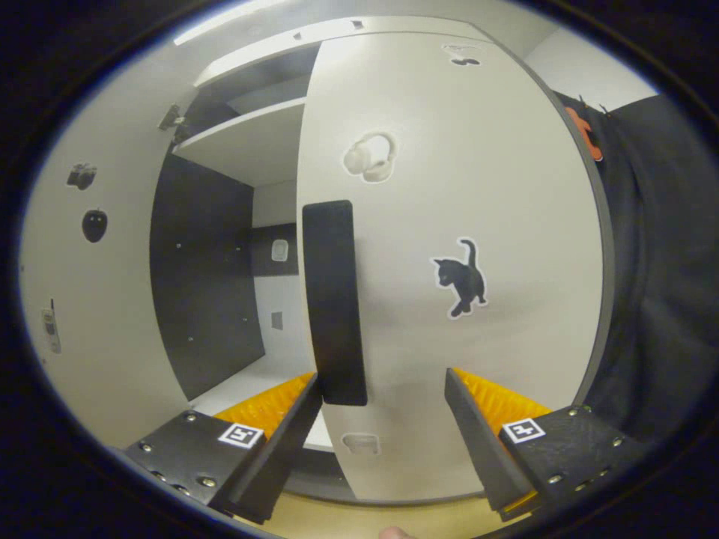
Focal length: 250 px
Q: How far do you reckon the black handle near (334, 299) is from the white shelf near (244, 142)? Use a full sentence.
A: The white shelf near (244, 142) lies at a distance from the black handle near (334, 299) of about 35.2 centimeters.
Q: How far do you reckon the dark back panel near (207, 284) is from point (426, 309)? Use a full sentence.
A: Point (426, 309) lies at a distance from the dark back panel near (207, 284) of about 37.6 centimeters.
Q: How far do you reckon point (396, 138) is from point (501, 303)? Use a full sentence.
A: Point (501, 303) lies at a distance from point (396, 138) of about 16.3 centimeters.
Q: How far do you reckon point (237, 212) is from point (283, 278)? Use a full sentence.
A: Point (283, 278) lies at a distance from point (237, 212) of about 19.5 centimeters.
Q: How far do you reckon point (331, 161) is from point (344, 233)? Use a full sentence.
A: Point (344, 233) lies at a distance from point (331, 161) of about 8.2 centimeters.
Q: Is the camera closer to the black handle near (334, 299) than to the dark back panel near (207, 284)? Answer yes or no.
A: yes
